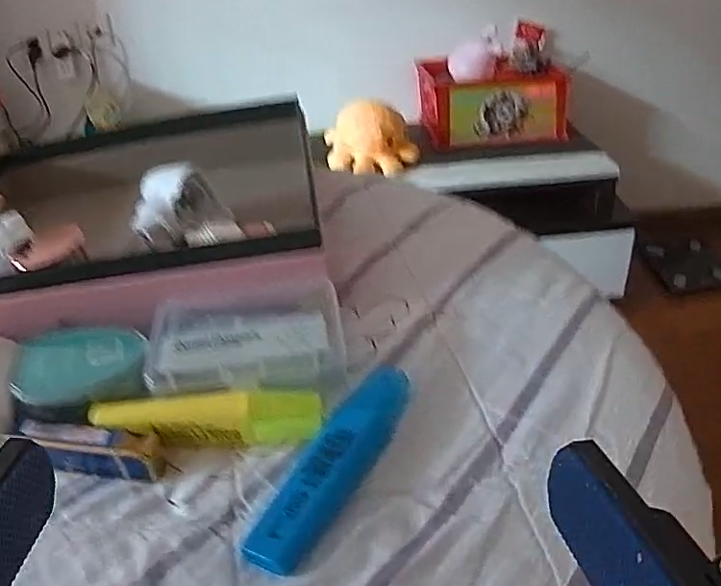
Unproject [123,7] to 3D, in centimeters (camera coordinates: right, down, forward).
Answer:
(-55.7, -69.1, 122.7)

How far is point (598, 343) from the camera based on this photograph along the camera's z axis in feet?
0.915

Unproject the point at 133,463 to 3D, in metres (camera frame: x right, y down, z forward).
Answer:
(-0.094, 0.072, 0.228)

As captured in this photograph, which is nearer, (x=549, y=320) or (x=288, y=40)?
(x=549, y=320)

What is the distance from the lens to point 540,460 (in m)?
0.226

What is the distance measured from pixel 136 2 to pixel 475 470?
4.535 ft

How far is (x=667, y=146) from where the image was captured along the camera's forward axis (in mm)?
1556

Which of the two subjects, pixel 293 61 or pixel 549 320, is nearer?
pixel 549 320

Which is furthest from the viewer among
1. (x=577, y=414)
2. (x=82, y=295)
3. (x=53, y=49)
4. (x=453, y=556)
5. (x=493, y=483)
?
(x=53, y=49)

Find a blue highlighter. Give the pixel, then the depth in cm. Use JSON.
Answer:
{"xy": [328, 470], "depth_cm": 21.8}

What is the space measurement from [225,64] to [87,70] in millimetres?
352

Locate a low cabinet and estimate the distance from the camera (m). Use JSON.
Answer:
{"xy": [538, 188], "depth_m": 1.187}

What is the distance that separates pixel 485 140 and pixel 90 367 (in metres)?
1.179

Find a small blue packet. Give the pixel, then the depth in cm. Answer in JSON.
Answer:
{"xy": [102, 451], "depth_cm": 22.8}

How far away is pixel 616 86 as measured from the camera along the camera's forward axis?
1.450 meters

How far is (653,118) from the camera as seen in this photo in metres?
1.508

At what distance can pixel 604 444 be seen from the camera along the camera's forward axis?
228 millimetres

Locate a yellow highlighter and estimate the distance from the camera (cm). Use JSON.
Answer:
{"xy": [211, 418], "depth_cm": 23.8}

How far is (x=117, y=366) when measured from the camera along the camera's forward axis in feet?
0.844

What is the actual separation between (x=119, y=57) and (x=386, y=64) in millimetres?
662

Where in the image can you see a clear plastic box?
(245, 342)

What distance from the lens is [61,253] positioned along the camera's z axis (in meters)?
0.293

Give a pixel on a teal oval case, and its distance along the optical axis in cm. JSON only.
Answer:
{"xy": [78, 363], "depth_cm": 25.7}
